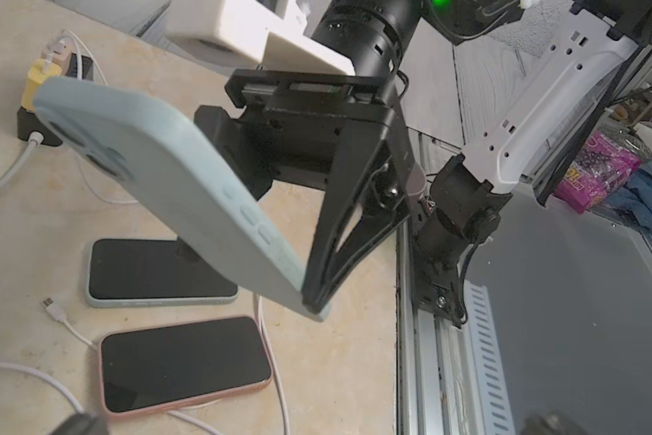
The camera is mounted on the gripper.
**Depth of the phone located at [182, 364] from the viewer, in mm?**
About 393 mm.

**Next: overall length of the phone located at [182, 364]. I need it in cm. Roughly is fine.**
Somewhere around 14 cm.

